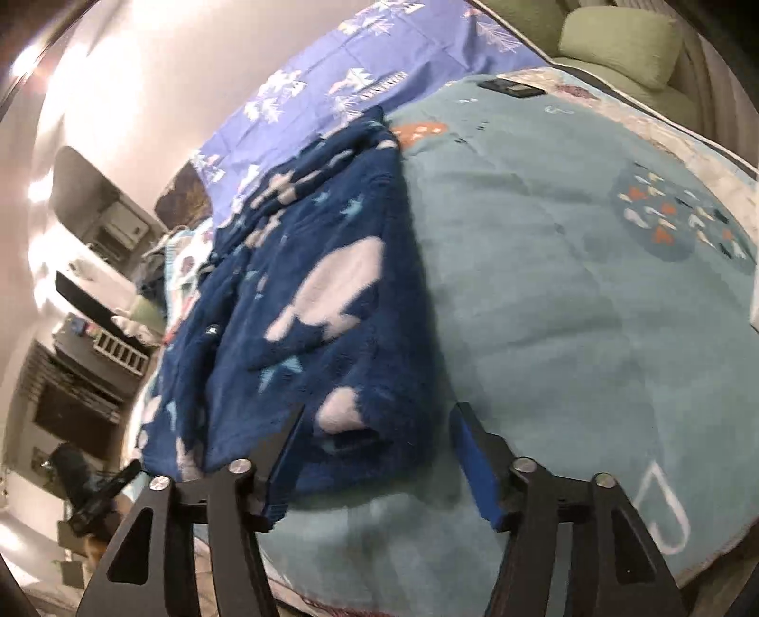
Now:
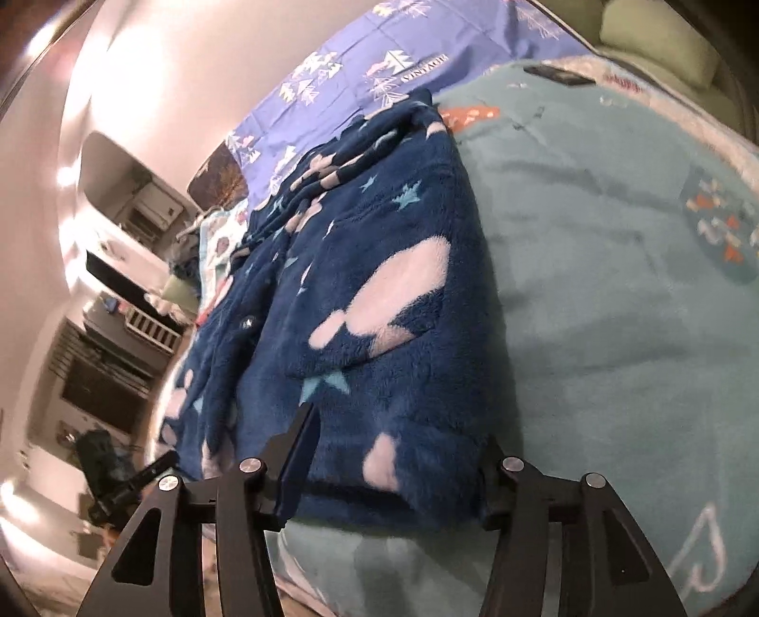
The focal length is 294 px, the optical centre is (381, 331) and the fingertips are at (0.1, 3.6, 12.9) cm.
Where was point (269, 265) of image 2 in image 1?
[230, 278]
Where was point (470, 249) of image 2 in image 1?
[400, 243]
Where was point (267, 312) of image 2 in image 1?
[229, 319]
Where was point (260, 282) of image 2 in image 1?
[222, 293]
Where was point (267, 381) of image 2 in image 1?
[230, 377]
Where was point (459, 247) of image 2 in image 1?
[390, 242]
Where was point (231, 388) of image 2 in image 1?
[199, 389]
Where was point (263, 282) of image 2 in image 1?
[226, 293]
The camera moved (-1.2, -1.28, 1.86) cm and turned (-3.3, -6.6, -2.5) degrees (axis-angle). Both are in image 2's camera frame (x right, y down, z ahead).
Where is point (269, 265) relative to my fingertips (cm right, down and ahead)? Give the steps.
Match in image 1: (230, 278)
Lens distortion: too large to triangulate
Depth ≈ 27.7 cm
Right of the camera ≈ -11.3 cm
Down from the camera ≈ -6.7 cm
From the fingertips = (right, down, depth) - fingertips = (-11.3, -6.7, 27.7) - (0.1, 3.6, 12.9) = (-11.4, -10.3, 14.8) cm
Between the fingers? no
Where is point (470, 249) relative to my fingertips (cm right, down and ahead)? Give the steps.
Match in image 1: (400, 243)
Lens distortion: too large to triangulate
Depth ≈ 12.8 cm
Right of the camera ≈ 4.1 cm
Down from the camera ≈ -3.8 cm
From the fingertips = (right, down, depth) - fingertips = (4.1, -3.8, 12.8) - (0.1, 3.6, 12.9) = (4.0, -7.4, -0.1) cm
Between the fingers? no
